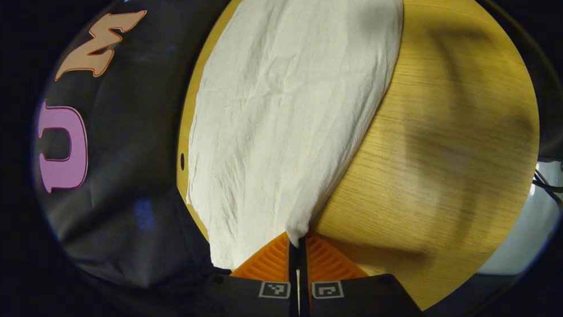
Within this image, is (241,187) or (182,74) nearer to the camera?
(241,187)

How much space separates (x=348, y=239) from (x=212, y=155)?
0.226 m

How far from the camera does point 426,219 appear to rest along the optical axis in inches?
2.80

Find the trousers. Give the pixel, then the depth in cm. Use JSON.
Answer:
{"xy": [290, 97], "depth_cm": 14.1}

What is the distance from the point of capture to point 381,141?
93mm

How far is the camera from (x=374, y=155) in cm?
9.7

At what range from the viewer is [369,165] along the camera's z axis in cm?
9.9

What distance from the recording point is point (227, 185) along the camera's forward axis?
0.215m

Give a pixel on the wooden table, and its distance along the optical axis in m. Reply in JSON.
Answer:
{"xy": [448, 137], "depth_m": 0.062}

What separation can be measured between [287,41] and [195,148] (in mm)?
281

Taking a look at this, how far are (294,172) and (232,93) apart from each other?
155 mm

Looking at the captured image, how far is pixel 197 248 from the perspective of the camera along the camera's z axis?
54.8 centimetres

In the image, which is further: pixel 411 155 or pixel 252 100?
pixel 252 100

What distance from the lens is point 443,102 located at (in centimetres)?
6.2

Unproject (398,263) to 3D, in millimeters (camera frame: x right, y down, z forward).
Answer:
(73, 78, 80)

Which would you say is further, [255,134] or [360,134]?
[255,134]

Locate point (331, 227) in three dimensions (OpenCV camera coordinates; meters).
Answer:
(0.036, 0.058, 0.120)

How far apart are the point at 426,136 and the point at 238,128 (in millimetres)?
179

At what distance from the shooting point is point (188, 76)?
516mm
